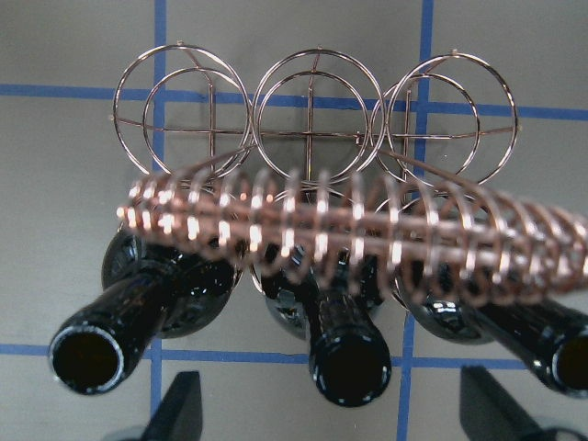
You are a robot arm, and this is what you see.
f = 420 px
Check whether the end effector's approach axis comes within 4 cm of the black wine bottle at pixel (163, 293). no
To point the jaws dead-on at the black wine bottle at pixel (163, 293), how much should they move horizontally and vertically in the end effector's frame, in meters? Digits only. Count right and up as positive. -0.068, 0.026
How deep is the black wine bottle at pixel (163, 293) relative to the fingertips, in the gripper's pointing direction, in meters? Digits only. 0.022
